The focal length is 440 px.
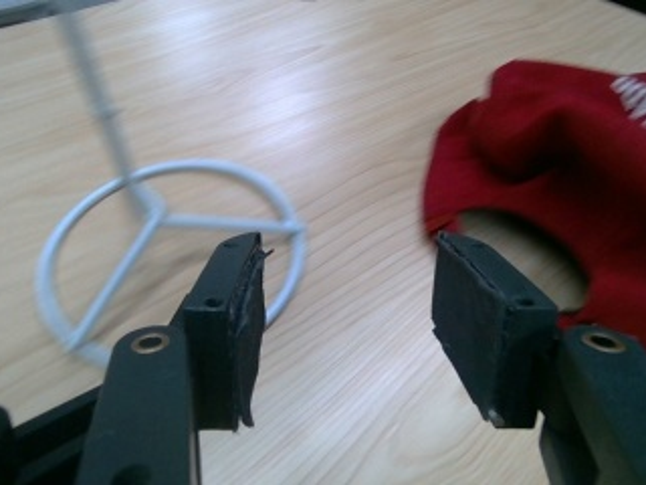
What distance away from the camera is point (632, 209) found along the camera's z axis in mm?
234

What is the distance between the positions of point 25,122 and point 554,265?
35.5 cm

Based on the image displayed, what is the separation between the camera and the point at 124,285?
0.219m

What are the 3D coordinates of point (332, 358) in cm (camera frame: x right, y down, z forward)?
(0.4, 5.3, 20.1)

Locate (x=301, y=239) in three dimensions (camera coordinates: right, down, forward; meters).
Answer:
(-0.012, -0.002, 0.239)

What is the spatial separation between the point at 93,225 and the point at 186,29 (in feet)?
0.785

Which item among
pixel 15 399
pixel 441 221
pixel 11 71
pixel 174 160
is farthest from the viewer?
pixel 11 71

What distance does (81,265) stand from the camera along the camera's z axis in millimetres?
226

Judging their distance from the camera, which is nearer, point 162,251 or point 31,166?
point 162,251

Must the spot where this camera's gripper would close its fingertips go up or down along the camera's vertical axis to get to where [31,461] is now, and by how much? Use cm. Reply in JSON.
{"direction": "down", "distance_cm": 2.8}

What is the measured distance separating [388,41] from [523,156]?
0.628 ft

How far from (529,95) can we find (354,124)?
0.113 meters

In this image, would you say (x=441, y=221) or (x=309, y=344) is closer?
(x=309, y=344)

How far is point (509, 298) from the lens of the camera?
2.93 inches

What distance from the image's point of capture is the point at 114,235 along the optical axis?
0.239 meters

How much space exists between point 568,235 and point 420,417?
133mm

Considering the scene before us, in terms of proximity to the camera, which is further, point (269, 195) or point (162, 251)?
point (269, 195)

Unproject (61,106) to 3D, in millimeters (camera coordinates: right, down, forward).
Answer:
(-192, -100, 313)

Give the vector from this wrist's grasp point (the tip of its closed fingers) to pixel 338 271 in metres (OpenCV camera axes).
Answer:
(0.003, 0.013, 0.120)

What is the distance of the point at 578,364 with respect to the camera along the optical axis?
2.48 inches

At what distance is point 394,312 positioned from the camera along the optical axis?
0.218m

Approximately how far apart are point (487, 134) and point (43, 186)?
0.277 m

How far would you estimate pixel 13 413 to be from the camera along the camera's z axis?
177 millimetres

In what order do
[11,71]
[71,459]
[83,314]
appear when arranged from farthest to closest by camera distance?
[11,71] > [83,314] > [71,459]

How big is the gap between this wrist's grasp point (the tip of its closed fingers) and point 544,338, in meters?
0.051

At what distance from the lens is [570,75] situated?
295mm

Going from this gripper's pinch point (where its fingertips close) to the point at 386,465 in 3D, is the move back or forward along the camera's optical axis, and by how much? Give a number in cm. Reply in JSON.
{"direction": "forward", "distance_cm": 6.2}
